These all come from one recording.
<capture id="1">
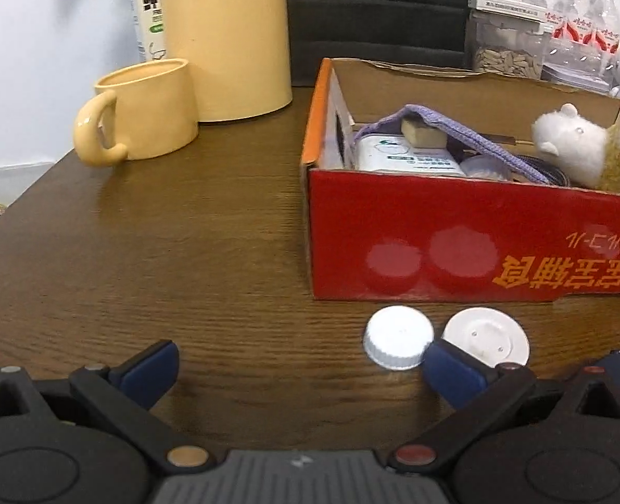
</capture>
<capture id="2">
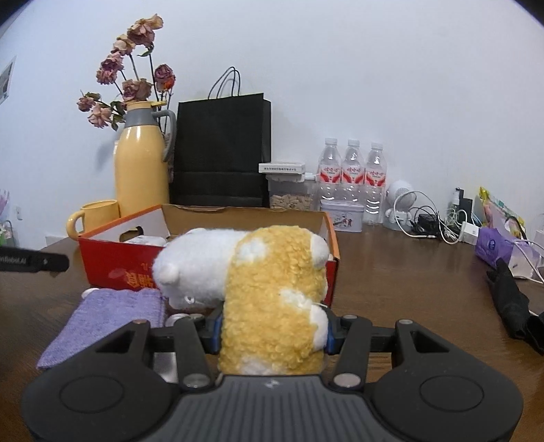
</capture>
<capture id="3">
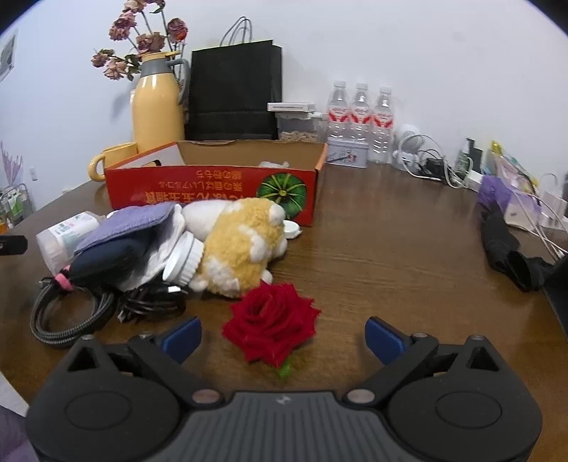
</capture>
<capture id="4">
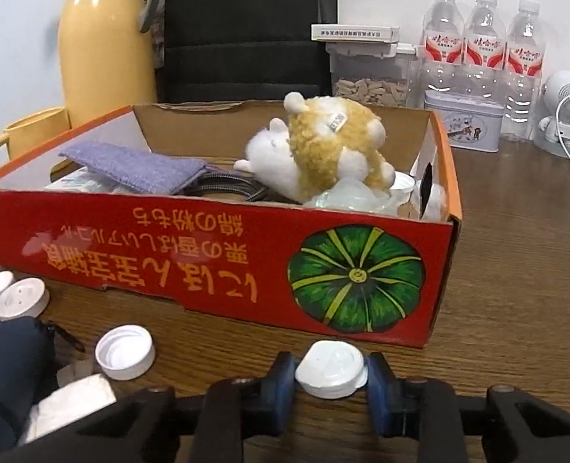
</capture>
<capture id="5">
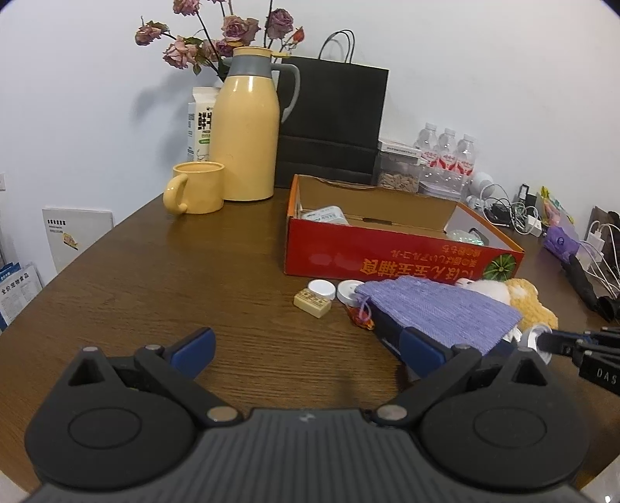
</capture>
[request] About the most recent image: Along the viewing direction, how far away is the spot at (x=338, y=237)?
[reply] Its depth is about 30.4 centimeters.
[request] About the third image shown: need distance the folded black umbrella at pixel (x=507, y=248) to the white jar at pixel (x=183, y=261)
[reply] It's about 38.0 centimeters.
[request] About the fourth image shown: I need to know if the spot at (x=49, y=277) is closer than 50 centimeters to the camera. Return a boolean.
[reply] True
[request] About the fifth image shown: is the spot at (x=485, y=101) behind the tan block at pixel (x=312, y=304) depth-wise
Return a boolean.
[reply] True
